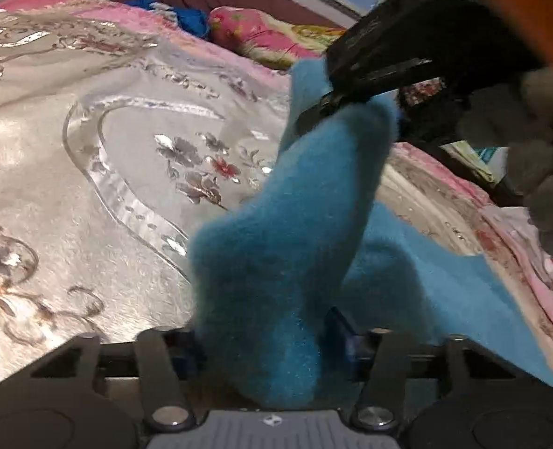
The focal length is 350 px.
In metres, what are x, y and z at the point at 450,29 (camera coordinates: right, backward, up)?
(0.064, -0.102, 0.072)

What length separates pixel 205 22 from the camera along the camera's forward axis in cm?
168.2

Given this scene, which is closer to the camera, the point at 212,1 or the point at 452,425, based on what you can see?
the point at 452,425

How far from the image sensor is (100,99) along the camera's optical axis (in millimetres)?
328

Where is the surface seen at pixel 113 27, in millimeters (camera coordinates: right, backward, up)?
(-382, -655, 465)

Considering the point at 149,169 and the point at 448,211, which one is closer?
the point at 149,169

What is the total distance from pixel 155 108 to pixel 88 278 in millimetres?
278

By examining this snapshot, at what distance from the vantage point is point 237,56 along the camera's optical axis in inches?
39.96

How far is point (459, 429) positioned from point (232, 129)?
452 mm

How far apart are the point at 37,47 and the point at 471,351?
0.587 meters

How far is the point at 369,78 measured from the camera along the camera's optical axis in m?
0.136

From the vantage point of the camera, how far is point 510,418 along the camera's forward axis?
1.93 inches

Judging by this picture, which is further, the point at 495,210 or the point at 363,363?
the point at 495,210

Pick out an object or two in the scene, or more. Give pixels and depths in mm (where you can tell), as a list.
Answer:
- small fuzzy blue sweater (283, 244)
- silver embroidered bedspread (12, 169): 184 mm

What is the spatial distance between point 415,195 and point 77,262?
0.669 meters

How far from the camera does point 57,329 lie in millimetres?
130

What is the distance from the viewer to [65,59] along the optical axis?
1.249 ft

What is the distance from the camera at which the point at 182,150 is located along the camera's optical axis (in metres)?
0.334
